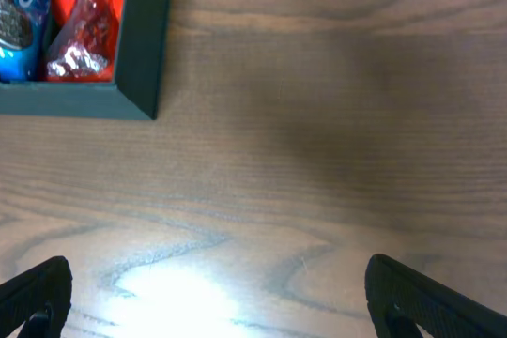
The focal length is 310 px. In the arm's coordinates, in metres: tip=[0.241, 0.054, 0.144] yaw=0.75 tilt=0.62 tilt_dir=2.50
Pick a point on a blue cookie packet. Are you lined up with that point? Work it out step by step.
Blue cookie packet: pixel (7, 40)
Going straight down, the gripper lands at: (238, 244)
Offset right in the image ≈ -0.161 m
Offset up in the image ≈ 0.144 m
Image right, in the arm's axes = (cos(yaw), sin(yaw)) = (cos(0.75), sin(0.75)) = (0.732, 0.682)
Image up, in the arm's axes = (-sin(yaw), cos(yaw)) = (-0.682, 0.732)
Move = offset right × image right + offset up × image up = -0.161 × (0.732, 0.682) + 0.144 × (-0.682, 0.732) = (-0.216, -0.004) m
New position = tip + move = (0.241, 0.054) + (-0.216, -0.004) = (0.025, 0.050) m
Length of the move = √((-0.216)² + (-0.004)²) = 0.216 m
Lined up (within 0.02 m)? 0.216 ≥ 0.02, so no
